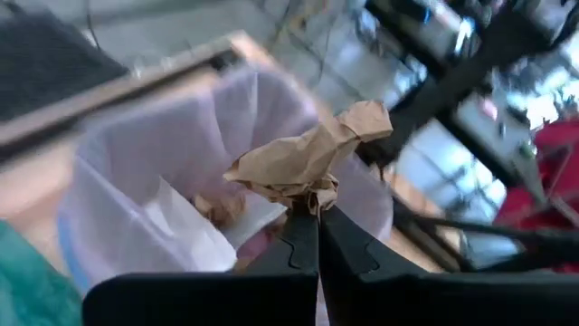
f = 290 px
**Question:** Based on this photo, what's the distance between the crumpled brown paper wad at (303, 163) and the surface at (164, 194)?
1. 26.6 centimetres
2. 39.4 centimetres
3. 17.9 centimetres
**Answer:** 3

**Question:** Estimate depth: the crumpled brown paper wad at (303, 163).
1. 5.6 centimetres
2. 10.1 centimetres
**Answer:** 2

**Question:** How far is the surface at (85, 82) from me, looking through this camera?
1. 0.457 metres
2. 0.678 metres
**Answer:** 2

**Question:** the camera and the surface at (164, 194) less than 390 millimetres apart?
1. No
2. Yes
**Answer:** 2

